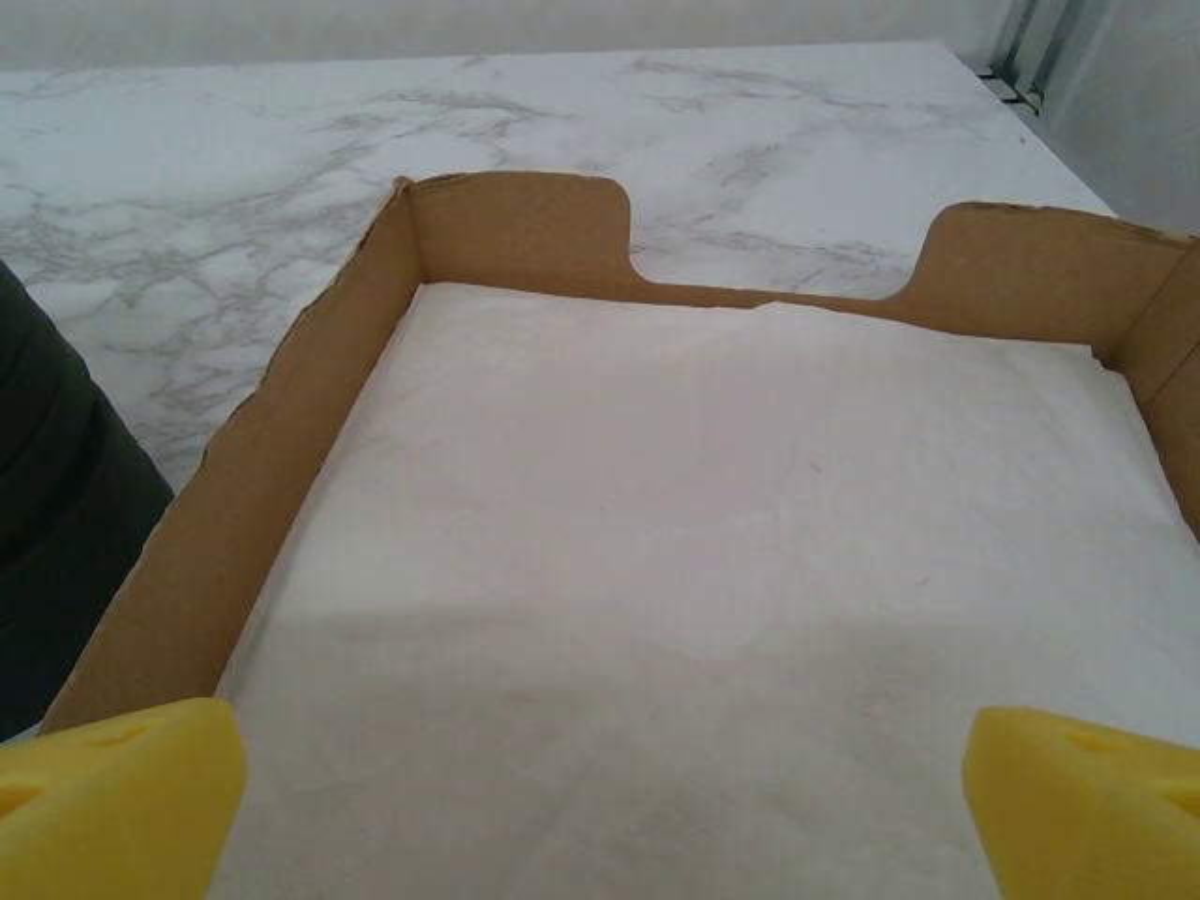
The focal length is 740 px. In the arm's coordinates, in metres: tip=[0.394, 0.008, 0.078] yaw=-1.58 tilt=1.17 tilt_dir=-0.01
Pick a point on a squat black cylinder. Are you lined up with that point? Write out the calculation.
Squat black cylinder: pixel (85, 495)
Spot straight below the gripper: (602, 831)
Offset right in the picture ≈ -0.108 m
Offset up in the picture ≈ 0.057 m
Picture right, in the arm's axes = (cos(yaw), sin(yaw)) = (cos(-1.58), sin(-1.58)) = (-0.009, -1.000)
Picture up, in the arm's axes = (-sin(yaw), cos(yaw)) = (1.000, -0.009)
Move = offset right · picture right + offset up · picture up = -0.108 · (-0.009, -1.000) + 0.057 · (1.000, -0.009) = (0.058, 0.107) m
Target = tip + move = (0.394, 0.008) + (0.058, 0.107) = (0.452, 0.115) m
Length of the move = √(0.058² + 0.107²) = 0.122 m
Lined up (within 0.02 m)? 0.122 ≥ 0.02, so no
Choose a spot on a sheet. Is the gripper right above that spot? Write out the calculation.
Sheet: pixel (647, 604)
Spot straight below the gripper: (602, 831)
Offset right in the picture ≈ 0.009 m
Offset up in the picture ≈ 0.042 m
Picture right, in the arm's axes = (cos(yaw), sin(yaw)) = (cos(-1.58), sin(-1.58)) = (-0.009, -1.000)
Picture up, in the arm's axes = (-sin(yaw), cos(yaw)) = (1.000, -0.009)
Move = offset right · picture right + offset up · picture up = 0.009 · (-0.009, -1.000) + 0.042 · (1.000, -0.009) = (0.042, -0.009) m
Target = tip + move = (0.394, 0.008) + (0.042, -0.009) = (0.436, -0.001) m
Length of the move = √(0.042² + (-0.009)²) = 0.043 m
Lined up (within 0.02 m)? 0.043 ≥ 0.02, so no
